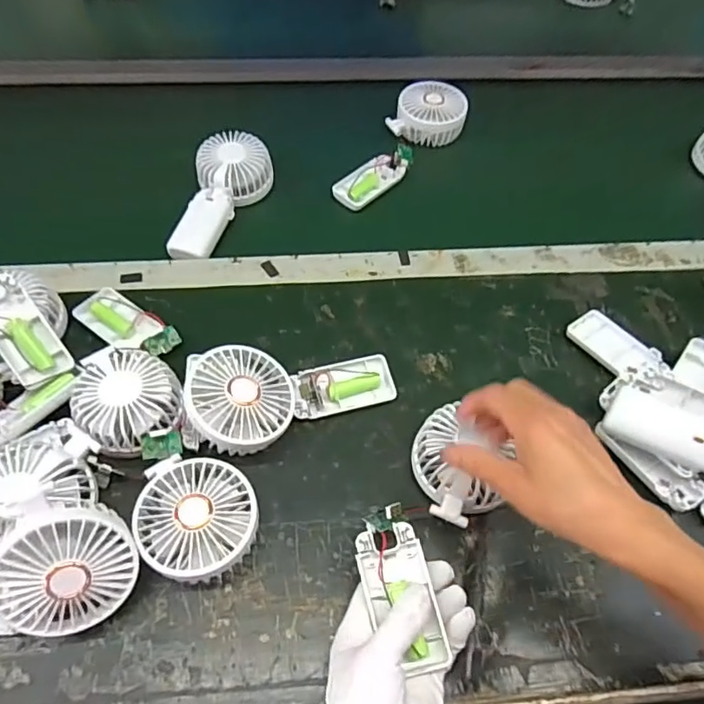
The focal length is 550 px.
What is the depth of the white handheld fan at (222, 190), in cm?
62.7
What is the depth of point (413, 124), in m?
0.658
